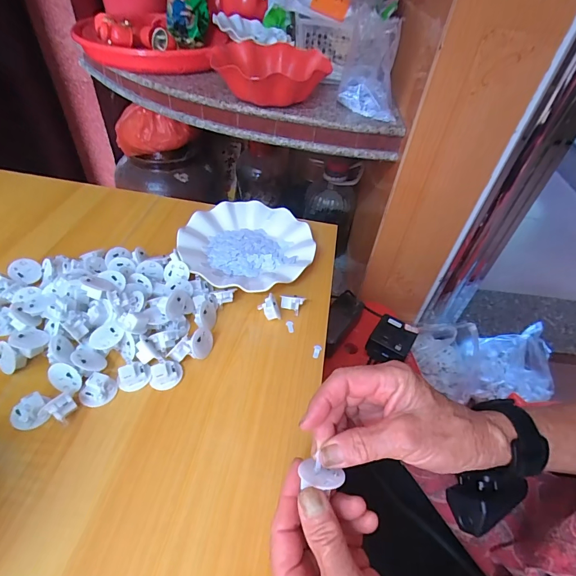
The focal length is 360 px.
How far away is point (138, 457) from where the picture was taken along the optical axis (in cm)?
31.1

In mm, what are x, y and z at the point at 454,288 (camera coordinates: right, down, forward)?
(422, 1, 919)

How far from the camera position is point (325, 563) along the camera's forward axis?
0.727ft

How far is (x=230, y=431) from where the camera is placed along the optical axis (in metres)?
0.34

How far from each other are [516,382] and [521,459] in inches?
30.41

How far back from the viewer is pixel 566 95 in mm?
562

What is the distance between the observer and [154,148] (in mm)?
979

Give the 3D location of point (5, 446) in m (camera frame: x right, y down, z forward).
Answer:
(-0.242, 0.136, 0.310)

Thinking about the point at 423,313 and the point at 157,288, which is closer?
the point at 157,288

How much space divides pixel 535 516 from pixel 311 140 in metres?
0.64

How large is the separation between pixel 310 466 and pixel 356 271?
3.213 feet

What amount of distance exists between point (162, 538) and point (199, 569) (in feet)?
0.12

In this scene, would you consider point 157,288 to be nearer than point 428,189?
Yes

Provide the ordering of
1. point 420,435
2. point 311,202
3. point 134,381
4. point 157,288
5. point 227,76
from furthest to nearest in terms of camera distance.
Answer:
point 311,202, point 227,76, point 157,288, point 134,381, point 420,435

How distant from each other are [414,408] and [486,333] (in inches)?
38.20

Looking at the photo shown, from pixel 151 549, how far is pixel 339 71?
0.88 m

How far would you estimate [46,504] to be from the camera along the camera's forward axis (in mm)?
285

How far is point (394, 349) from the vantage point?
65.9 cm

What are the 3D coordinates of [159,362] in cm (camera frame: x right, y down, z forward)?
(-12.9, 7.5, 36.4)

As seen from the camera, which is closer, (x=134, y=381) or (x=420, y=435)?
(x=420, y=435)

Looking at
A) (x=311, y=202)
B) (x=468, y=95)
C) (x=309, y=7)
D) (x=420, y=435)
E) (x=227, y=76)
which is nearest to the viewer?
(x=420, y=435)

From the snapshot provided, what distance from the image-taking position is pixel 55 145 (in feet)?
3.62

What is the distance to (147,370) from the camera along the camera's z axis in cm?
36.3
